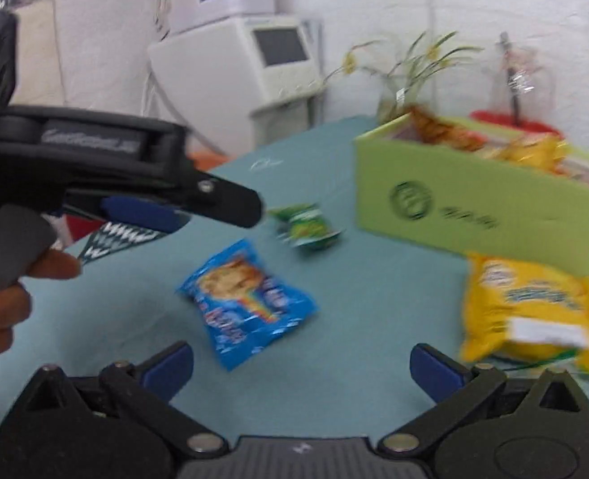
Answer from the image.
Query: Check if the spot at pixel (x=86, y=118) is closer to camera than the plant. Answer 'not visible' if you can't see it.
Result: yes
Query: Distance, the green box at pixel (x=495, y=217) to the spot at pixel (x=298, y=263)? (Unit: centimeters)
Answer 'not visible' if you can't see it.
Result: 16.9
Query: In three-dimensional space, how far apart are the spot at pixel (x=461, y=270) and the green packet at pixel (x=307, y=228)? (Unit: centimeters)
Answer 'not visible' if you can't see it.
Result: 13.5
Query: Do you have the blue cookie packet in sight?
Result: yes
